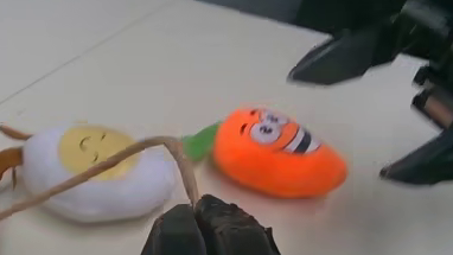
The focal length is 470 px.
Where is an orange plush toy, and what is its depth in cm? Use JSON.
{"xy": [265, 151], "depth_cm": 30.8}
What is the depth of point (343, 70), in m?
0.250
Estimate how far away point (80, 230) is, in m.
0.276
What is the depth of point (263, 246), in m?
0.073
